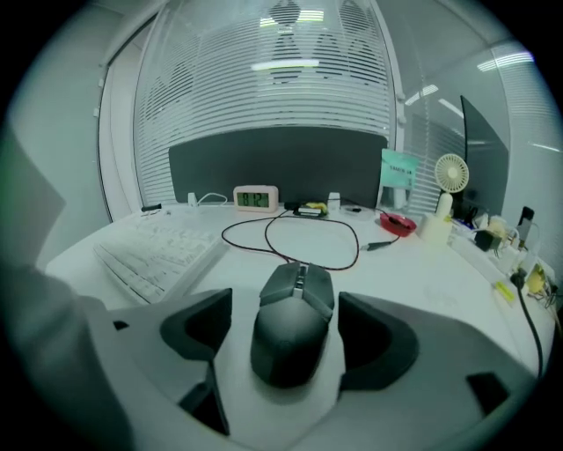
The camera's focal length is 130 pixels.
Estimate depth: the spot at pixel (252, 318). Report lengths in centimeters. approximately 11.2 cm
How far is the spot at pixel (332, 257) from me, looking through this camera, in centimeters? approximately 20.0 cm
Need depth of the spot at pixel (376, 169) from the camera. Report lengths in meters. approximately 0.353 m
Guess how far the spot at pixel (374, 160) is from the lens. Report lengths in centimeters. approximately 34.4 cm
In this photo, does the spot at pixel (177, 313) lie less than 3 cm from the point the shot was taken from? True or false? false
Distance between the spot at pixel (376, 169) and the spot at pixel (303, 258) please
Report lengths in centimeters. approximately 38.6 cm
